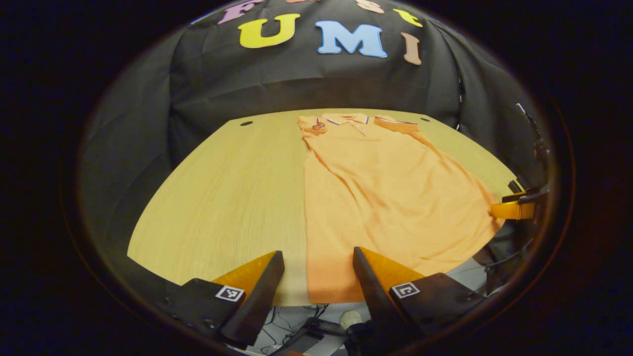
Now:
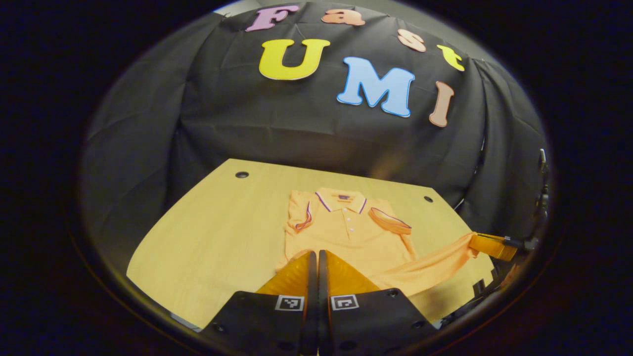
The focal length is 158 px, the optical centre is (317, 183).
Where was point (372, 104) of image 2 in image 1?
[350, 50]
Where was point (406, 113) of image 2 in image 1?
[384, 55]
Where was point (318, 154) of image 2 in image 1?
[312, 96]
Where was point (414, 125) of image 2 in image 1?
[393, 63]
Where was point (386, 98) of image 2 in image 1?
[362, 45]
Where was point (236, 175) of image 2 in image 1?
[241, 125]
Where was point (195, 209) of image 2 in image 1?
[207, 153]
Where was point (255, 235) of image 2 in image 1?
[275, 148]
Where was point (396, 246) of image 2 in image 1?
[412, 141]
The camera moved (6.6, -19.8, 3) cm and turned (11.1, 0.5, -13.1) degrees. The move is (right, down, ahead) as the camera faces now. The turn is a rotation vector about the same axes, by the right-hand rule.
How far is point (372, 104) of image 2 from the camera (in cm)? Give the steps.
Same point in image 1: (350, 50)
Lens distortion: too large to triangulate
Estimated depth ≈ 62.7 cm
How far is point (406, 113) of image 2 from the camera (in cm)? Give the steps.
Same point in image 1: (384, 55)
Lens distortion: too large to triangulate
Estimated depth ≈ 62.6 cm
